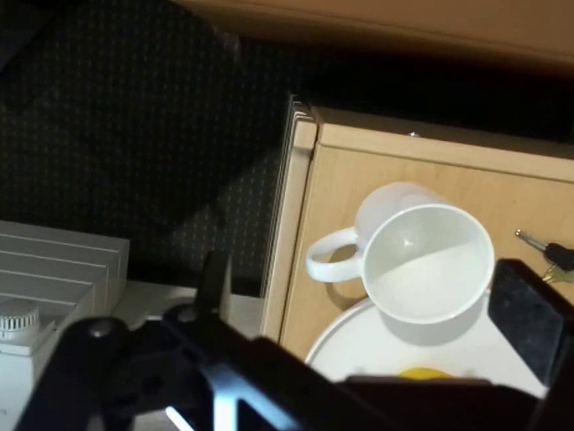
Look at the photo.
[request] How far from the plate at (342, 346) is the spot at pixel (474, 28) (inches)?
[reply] They're about 12.2 inches apart.
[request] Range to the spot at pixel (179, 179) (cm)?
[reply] Around 117.7 centimetres.
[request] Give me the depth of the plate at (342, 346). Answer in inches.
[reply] I'd estimate 18.4 inches.
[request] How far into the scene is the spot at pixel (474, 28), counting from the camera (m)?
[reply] The depth is 0.417 metres.
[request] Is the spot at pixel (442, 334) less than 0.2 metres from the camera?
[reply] nope
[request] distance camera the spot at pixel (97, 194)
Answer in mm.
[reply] Close to 1190 millimetres.
